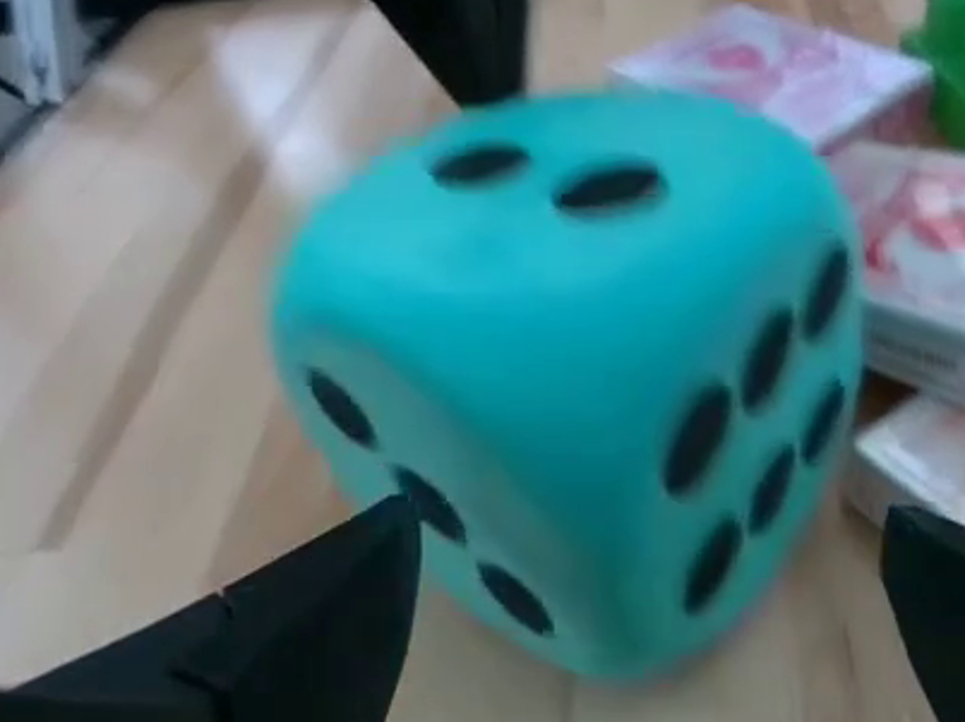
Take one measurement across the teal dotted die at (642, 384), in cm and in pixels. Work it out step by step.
Physical size ≈ 10.4 cm
Endpoints: (395, 149), (800, 534)
Size in the image = sqrt((800 - 395)^2 + (534 - 149)^2) = 559 px
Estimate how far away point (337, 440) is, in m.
0.136
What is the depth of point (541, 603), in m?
0.124
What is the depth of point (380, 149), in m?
0.308
